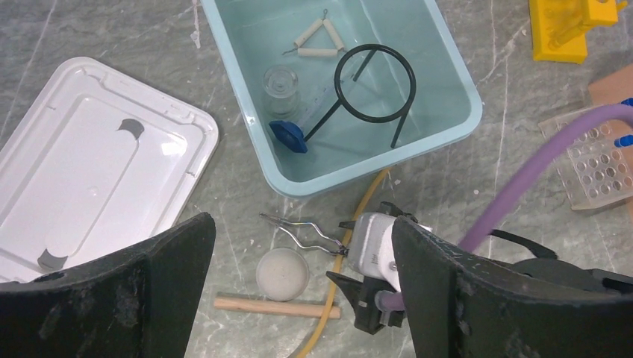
### If the robot picked up the lid near <97, 164>, which horizontal direction would it need to carry it to reach the triangle near <319, 51>?
right

### Toward the lid near <97, 164>, does the triangle near <319, 51> need to move up or down in the image?
down

### In the camera image, which side of the blue cap near <288, 136> is the hand on: right or left?
right

### If the camera-carrying gripper advances 10cm, do the fingertips travel past the point even with the lid near <97, 164>?
No

